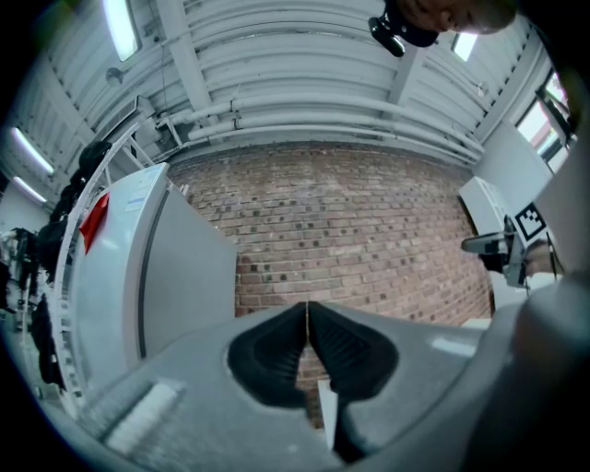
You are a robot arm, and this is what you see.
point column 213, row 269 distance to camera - 18 in
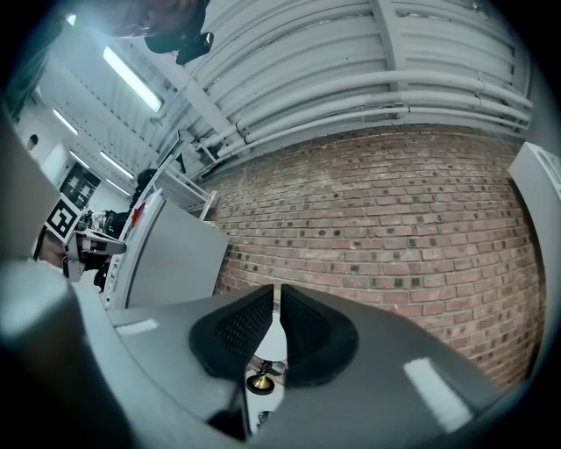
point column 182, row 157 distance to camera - 58 in
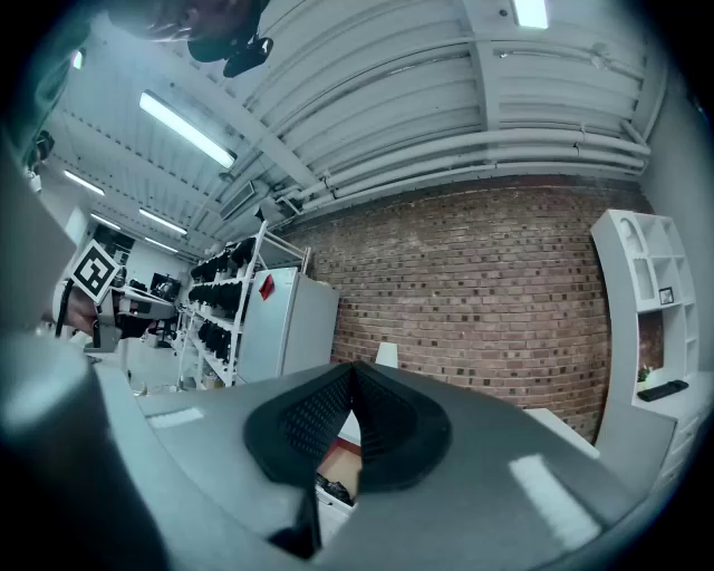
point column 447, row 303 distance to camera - 42 in
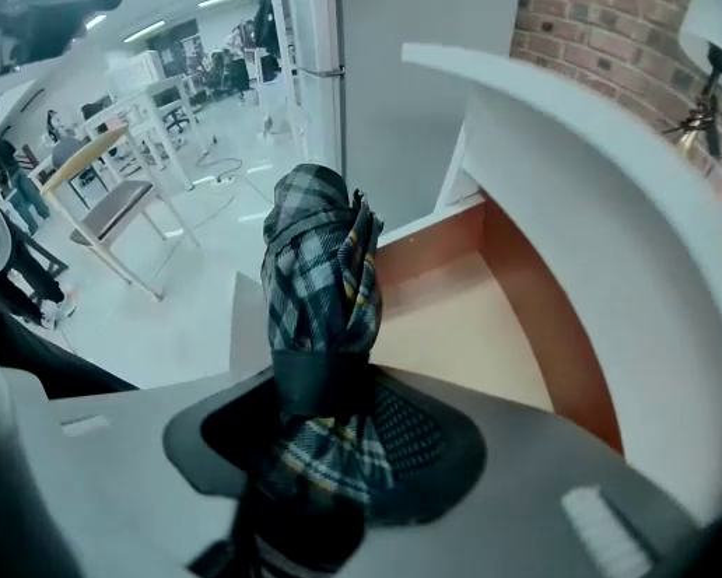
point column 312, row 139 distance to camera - 23 in
